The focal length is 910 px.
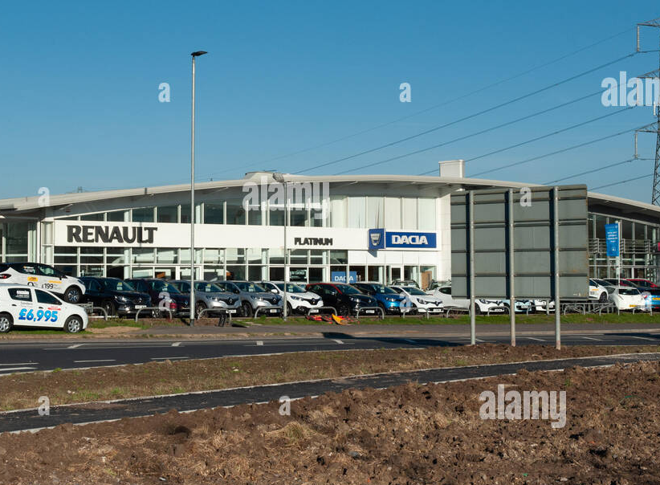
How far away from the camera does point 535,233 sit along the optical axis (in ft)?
73.5

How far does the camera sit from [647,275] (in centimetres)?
7492

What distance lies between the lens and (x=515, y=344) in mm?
22880

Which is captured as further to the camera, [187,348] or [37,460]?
[187,348]

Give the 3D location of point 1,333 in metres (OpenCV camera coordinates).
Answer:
(-10.43, 2.89, 28.42)

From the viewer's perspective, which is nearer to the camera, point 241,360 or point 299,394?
point 299,394

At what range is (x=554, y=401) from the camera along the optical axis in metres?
12.9

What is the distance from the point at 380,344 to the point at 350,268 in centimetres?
3558

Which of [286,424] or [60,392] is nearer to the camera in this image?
[286,424]

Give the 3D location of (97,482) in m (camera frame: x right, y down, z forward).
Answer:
(-2.05, 2.11, 7.94)

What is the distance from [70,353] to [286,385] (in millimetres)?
8360

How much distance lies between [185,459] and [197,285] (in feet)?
109

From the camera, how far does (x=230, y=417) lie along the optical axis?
11189mm

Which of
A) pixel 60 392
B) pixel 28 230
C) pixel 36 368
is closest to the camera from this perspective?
pixel 60 392

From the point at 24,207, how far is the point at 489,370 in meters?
35.4

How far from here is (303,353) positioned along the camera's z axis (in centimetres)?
2156

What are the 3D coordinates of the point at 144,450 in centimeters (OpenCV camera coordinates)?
(-188, 209, 912)

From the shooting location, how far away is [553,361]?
67.2 ft

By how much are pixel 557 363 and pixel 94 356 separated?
1058cm

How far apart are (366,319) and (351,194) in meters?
25.0

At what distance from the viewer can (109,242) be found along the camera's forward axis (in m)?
51.7

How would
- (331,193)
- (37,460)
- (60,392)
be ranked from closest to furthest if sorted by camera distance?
(37,460) → (60,392) → (331,193)

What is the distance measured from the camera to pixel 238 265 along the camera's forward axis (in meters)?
57.5
